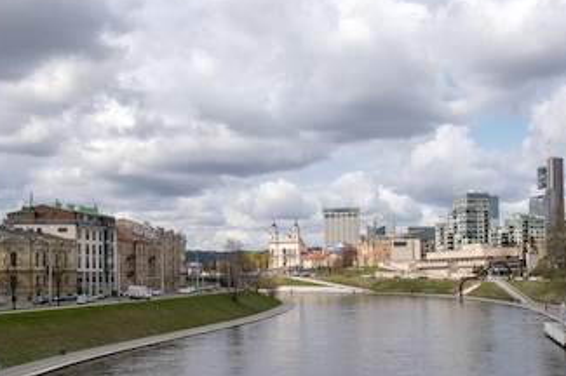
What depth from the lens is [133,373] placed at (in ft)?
227

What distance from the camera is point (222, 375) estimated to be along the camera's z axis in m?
67.2

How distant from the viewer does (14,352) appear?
7497 cm

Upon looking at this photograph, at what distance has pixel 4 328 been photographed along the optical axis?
80.2 m

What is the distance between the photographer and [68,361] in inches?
2951

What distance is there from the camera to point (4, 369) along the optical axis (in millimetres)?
68159

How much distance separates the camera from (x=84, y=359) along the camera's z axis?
7767 cm

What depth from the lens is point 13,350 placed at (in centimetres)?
7513
